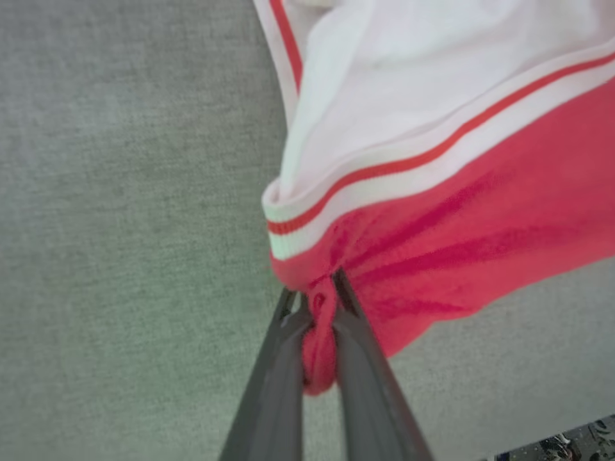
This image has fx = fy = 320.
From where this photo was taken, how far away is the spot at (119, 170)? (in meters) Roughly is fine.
0.11
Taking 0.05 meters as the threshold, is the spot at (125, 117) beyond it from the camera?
yes
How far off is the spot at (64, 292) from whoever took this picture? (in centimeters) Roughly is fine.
11
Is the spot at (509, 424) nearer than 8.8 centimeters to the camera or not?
no
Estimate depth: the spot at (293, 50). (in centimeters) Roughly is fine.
10
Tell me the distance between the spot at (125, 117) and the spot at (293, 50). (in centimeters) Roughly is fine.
6
